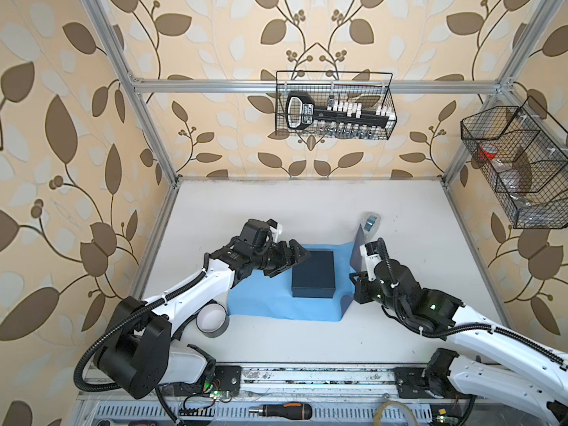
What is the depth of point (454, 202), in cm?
120.9
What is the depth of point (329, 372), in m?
0.78
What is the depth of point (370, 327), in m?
0.84
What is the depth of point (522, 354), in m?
0.46
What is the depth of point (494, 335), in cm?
48.9
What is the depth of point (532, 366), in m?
0.45
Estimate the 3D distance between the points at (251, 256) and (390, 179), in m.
0.82
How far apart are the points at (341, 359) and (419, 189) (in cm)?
74.5
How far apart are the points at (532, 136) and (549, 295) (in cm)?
43.2
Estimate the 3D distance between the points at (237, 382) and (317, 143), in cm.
83.7
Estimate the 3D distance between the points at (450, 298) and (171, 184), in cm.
113.2
